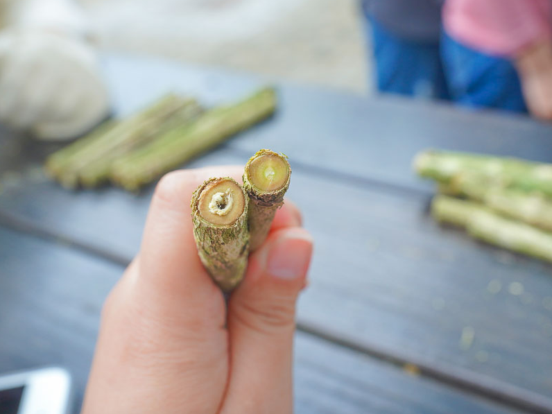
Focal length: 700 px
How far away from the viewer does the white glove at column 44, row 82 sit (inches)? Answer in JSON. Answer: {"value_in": 21}
